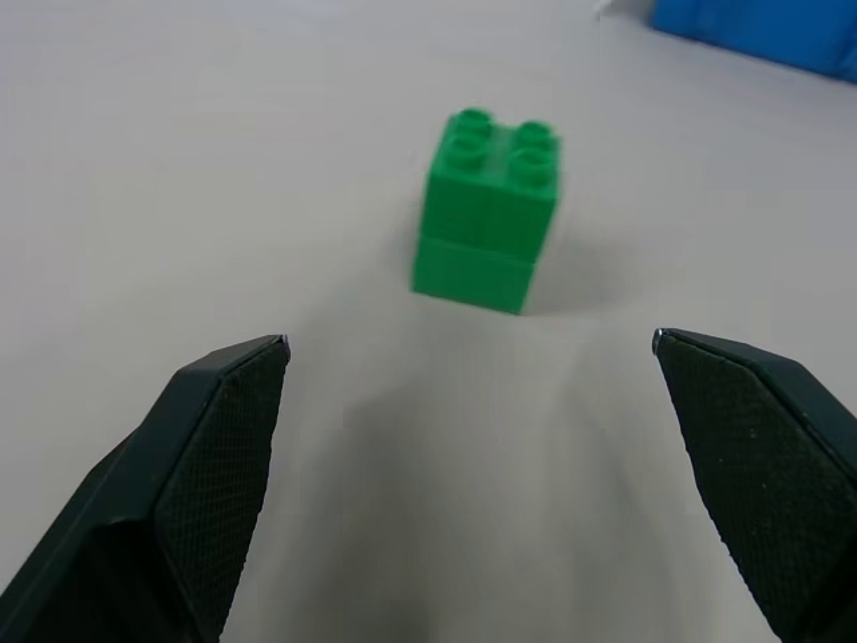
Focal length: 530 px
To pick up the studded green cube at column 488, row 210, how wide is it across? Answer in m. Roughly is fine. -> 0.03 m or so.
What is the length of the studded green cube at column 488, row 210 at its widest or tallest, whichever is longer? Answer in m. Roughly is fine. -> Estimated 0.05 m.
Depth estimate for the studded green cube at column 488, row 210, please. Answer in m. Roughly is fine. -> The studded green cube at column 488, row 210 sits about 0.13 m away.
